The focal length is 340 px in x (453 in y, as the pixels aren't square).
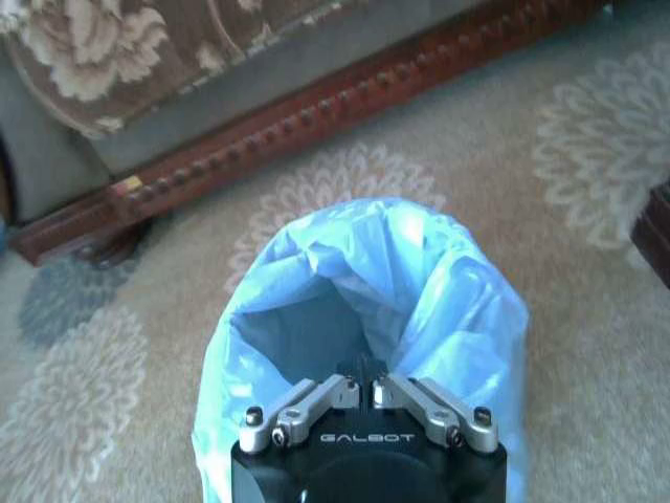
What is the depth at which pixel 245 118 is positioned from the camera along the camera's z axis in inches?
26.31

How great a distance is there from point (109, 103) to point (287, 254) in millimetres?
420

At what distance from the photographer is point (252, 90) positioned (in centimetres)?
64.2

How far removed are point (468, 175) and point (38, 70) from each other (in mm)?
708

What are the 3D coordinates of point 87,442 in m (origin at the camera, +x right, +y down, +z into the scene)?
(-0.450, 0.248, 0.604)

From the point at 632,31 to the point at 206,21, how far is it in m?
0.832

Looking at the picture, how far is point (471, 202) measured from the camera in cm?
60.8

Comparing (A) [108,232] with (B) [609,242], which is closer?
(B) [609,242]

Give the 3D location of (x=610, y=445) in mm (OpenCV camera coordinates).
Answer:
(309, 160, 383)

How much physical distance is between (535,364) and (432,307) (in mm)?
288

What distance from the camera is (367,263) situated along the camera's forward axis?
300 mm

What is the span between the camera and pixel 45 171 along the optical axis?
2.133 ft

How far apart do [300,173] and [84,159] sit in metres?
0.429

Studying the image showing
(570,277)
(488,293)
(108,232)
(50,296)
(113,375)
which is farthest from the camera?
(50,296)

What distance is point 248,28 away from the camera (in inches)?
19.56

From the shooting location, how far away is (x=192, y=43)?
0.497 meters

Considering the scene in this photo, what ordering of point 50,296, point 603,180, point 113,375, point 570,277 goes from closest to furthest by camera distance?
point 570,277, point 603,180, point 113,375, point 50,296

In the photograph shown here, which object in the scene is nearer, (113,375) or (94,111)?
(94,111)

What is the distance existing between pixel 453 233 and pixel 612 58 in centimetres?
68.3

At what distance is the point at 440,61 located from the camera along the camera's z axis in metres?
0.648

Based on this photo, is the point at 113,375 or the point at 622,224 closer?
the point at 622,224

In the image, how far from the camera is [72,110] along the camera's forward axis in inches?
20.71

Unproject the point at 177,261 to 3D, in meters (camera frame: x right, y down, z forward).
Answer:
(-0.368, 0.006, 0.773)
